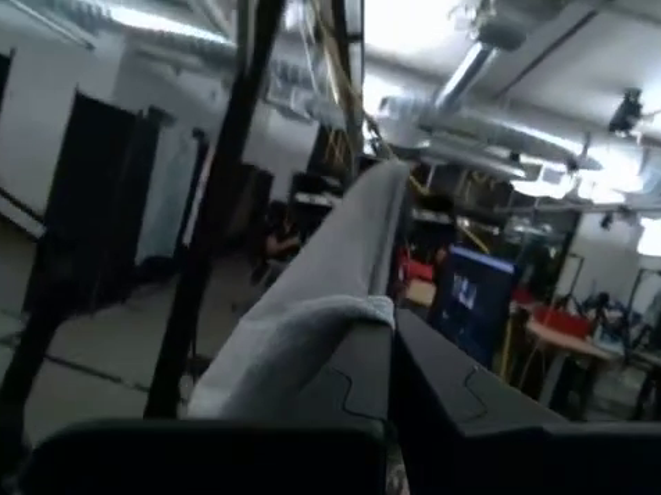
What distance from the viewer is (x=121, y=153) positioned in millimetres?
2891

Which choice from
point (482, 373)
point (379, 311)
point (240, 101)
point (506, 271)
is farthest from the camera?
point (506, 271)

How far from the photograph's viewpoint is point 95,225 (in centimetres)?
291.5

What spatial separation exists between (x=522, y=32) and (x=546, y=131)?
55.44 inches

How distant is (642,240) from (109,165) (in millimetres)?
4547

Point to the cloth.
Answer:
(314, 298)

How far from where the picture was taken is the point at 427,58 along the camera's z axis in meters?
3.044

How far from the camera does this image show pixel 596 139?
10.651 feet

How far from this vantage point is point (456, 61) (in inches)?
117.16

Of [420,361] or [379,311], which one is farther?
[379,311]

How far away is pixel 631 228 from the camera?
13.605 feet

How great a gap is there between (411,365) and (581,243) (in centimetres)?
467.4

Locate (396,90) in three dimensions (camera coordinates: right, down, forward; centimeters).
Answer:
(51.6, -122.2, 351.4)

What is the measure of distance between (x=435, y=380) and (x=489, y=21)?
7.894 ft

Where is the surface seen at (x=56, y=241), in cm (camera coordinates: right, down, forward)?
(-173.5, -3.5, 290.2)

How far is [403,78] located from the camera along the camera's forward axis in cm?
350.1

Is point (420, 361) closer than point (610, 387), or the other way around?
point (420, 361)

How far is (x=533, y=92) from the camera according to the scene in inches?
120.25
